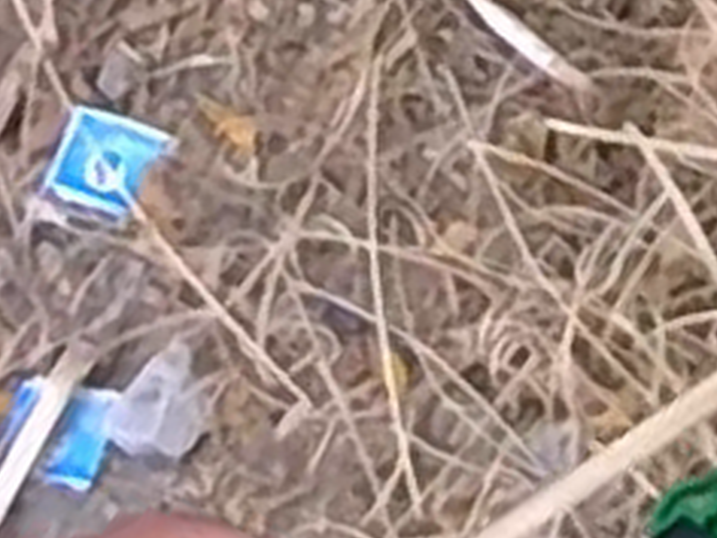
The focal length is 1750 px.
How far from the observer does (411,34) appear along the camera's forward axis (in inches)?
42.95

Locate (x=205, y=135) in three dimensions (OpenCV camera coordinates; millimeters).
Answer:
(-93, -83, 1106)

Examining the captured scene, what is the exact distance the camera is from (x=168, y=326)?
1.081 meters

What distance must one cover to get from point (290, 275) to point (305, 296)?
0.017m

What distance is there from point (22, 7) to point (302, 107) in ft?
0.637

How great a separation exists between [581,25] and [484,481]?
29.5 centimetres

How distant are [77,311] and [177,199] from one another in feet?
0.297

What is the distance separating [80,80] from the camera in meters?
1.124

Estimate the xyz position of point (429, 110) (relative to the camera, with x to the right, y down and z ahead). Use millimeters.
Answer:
(43, -96, 1071)

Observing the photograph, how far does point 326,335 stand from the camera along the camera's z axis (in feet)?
3.429

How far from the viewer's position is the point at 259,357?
105.7cm

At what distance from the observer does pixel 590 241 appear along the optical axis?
1003mm

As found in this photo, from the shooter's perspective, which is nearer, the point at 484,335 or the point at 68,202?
the point at 484,335

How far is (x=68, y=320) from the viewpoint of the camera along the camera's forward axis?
3.592 feet

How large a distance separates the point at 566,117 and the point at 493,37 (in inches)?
3.16

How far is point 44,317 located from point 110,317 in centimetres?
4.0

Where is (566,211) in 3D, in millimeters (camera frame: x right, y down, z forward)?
(121, -34, 1019)

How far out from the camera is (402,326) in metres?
1.028

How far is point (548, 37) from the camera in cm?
108.6
